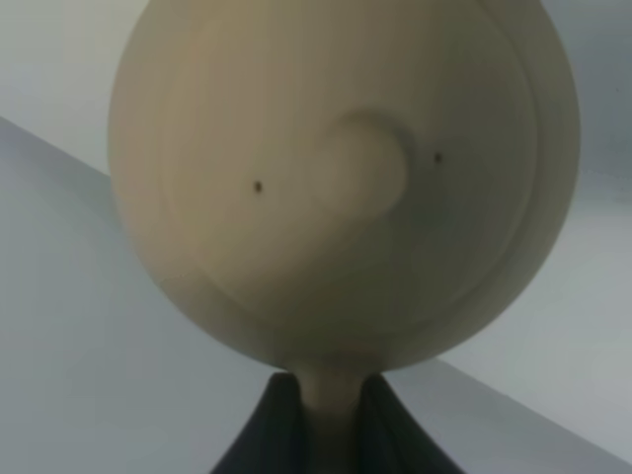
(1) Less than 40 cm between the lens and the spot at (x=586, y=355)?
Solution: yes
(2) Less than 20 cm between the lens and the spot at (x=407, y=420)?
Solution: yes
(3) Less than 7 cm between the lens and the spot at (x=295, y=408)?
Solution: no
